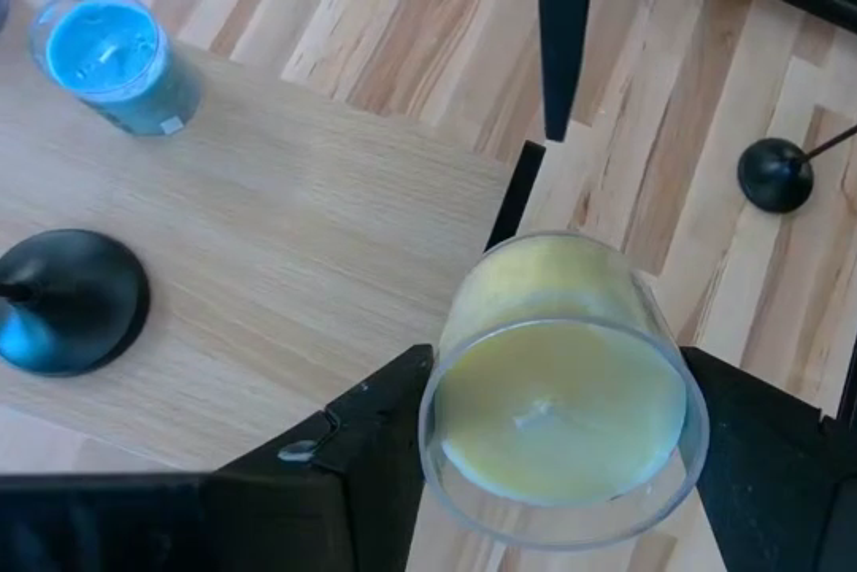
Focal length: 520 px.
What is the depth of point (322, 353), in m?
0.251
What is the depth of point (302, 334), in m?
0.252
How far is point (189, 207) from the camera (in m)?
0.255
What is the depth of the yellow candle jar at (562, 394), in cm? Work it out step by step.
Actual size ≈ 5.0 cm
Opposite edges: (438, 358), (706, 436)
Size in pixels = √((706 − 438)² + (436 − 358)²) = 279 px
Distance = focal length × actual size ÷ size in pixels = 520 × 5.0 ÷ 279 = 9.3 cm
